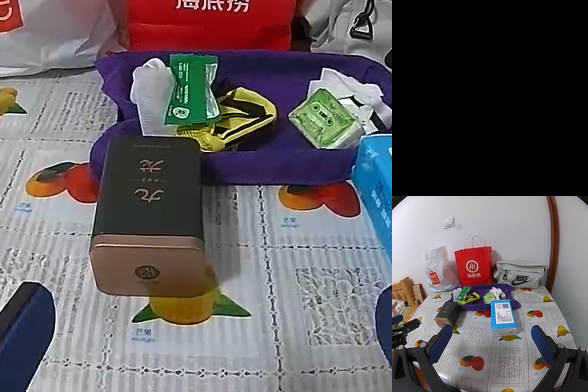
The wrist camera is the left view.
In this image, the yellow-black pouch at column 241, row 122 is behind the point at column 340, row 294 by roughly 10.1 cm.
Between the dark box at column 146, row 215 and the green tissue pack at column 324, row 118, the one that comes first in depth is the dark box.
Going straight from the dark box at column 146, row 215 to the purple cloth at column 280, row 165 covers 15.6 cm.
